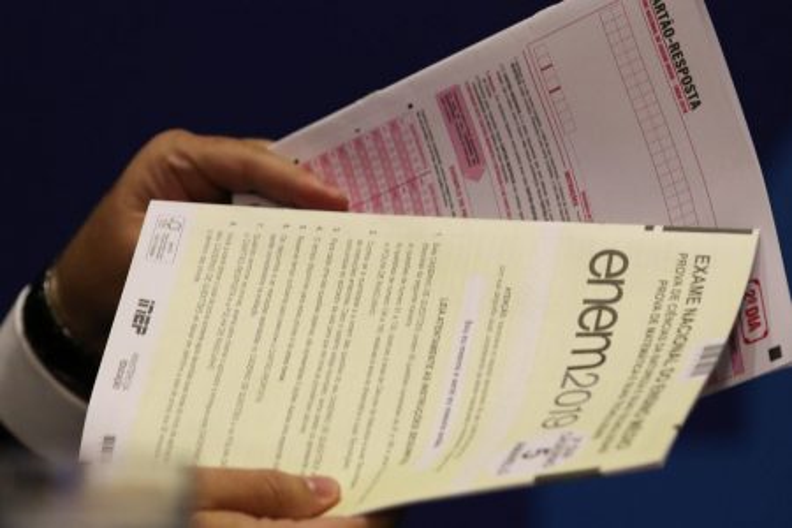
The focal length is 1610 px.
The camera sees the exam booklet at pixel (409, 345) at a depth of 26.6 inches.
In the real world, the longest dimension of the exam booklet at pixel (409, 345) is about 10.2 inches.
